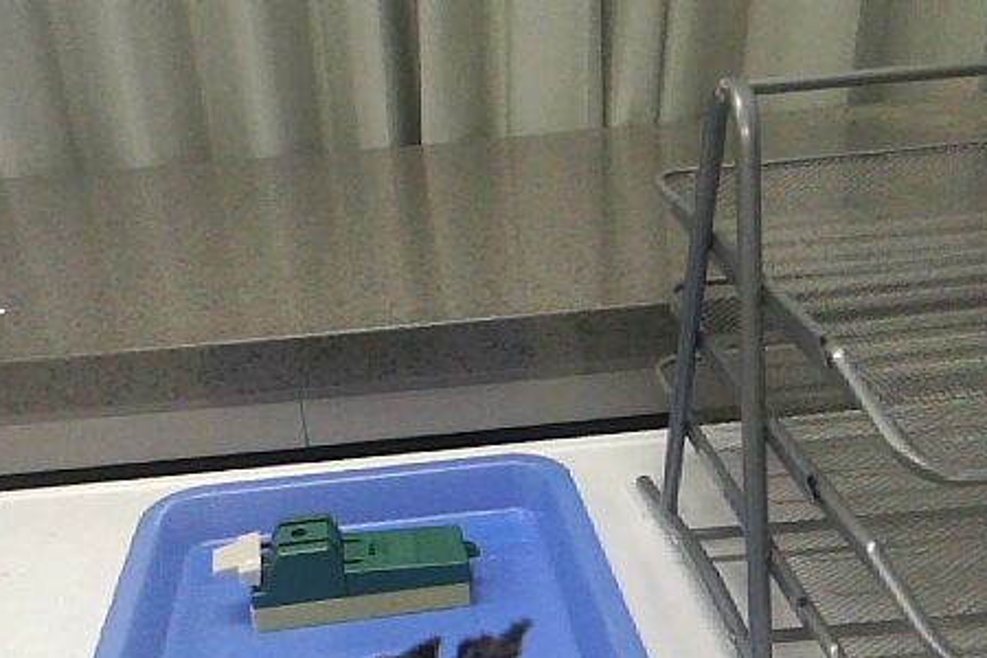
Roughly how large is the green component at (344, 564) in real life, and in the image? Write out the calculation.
Physical size ≈ 11.7 cm
Edge pixels: (262, 574), (476, 550)
Size in pixels = √((476 − 262)² + (574 − 550)²) = 215 px
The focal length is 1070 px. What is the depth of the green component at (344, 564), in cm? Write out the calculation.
Depth = focal length × physical size / size in pixels = 1070 × 11.7 / 215 = 58.2 cm
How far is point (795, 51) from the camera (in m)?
1.25
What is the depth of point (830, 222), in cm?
61.5
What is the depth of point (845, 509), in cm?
40.4
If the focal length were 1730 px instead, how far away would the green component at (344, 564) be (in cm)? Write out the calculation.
Depth = focal length × physical size / size in pixels = 1730 × 11.7 / 215 = 94.1 cm
